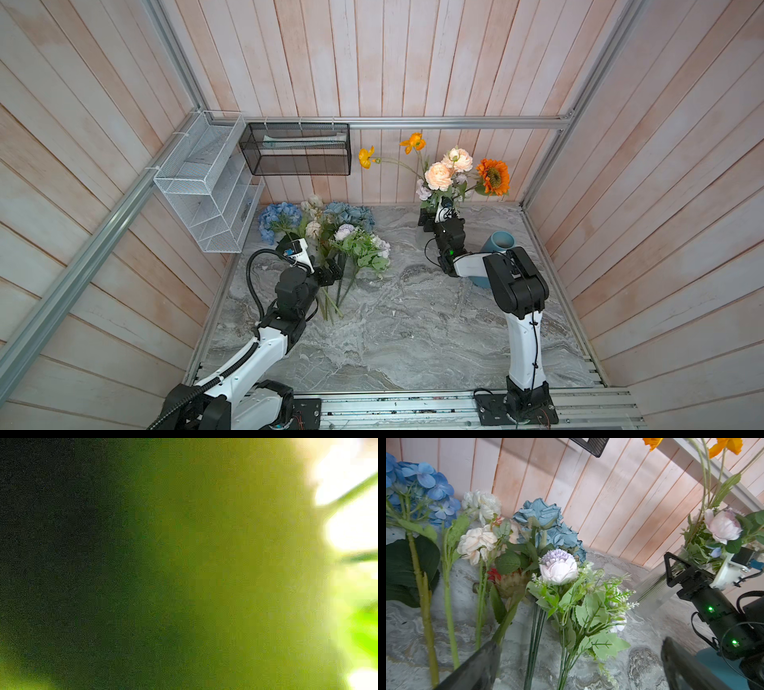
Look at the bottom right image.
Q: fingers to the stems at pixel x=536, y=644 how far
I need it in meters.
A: 0.188
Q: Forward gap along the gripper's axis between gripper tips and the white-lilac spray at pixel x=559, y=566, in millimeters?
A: 137
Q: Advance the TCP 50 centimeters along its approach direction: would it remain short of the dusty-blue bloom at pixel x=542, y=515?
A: no
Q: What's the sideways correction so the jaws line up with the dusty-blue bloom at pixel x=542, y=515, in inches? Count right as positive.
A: -2.5
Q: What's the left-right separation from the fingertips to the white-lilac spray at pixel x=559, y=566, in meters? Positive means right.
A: -0.025
